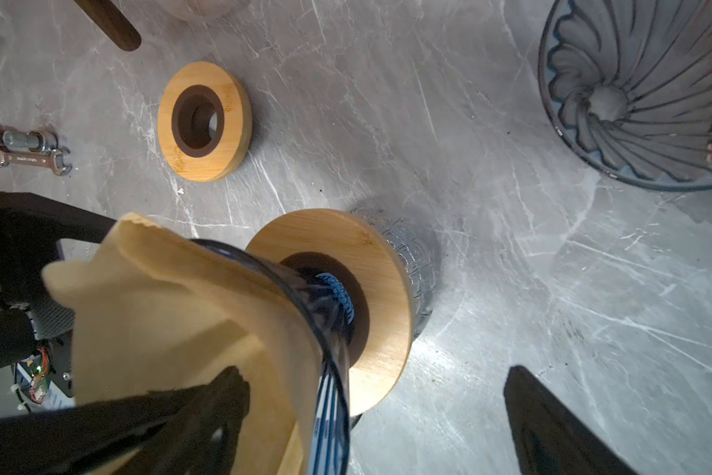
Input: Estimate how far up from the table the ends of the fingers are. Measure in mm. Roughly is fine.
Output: 152
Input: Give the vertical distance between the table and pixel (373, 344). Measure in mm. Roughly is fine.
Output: 108
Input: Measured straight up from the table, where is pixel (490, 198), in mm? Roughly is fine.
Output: 0
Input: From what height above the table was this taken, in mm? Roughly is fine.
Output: 240
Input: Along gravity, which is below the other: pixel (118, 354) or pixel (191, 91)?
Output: pixel (191, 91)
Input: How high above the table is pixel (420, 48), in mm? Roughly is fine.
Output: 0
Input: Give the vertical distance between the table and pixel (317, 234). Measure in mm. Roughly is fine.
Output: 108
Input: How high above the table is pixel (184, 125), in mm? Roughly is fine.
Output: 23
